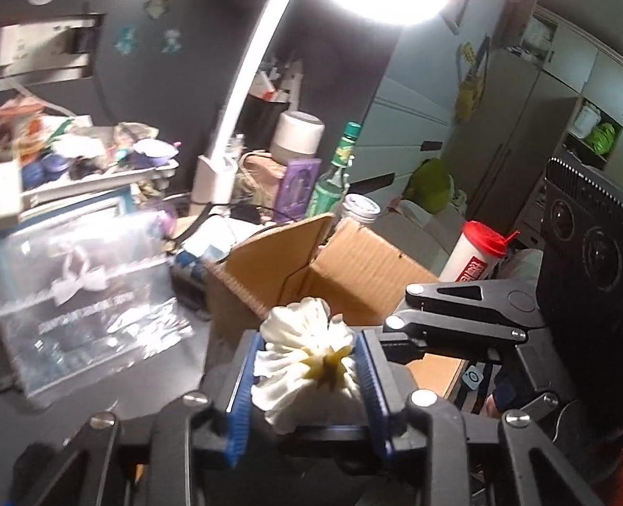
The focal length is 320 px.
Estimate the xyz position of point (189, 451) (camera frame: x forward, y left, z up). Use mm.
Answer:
(60, 28, -46)

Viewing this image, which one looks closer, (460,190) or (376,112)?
(376,112)

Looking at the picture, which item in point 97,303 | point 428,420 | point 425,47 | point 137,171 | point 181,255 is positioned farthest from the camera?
point 425,47

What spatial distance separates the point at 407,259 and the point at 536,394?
0.237 m

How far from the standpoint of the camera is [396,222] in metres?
1.247

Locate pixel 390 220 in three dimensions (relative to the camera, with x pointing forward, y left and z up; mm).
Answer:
(1251, -315, 128)

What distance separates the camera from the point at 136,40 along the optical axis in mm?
356

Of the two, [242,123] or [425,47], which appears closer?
[242,123]

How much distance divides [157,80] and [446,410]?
56.4cm

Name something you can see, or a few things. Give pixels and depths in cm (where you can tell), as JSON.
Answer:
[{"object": "dark desk", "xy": [64, 404], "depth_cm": 22.7}, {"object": "red-capped container", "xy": [473, 257], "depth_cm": 47.5}, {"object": "green bottle", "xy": [337, 178], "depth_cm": 52.0}, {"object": "clear zip bag", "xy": [85, 299]}, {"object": "open cardboard box", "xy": [363, 267], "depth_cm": 34.4}]

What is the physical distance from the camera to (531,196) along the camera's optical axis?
7.175 feet

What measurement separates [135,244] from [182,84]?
0.314 meters

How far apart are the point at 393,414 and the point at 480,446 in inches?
1.04

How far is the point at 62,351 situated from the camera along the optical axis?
246mm

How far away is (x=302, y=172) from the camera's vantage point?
1.962 feet

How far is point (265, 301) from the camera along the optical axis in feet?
1.097

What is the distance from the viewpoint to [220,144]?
0.444 m

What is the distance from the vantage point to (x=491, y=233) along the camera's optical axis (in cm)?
48.9
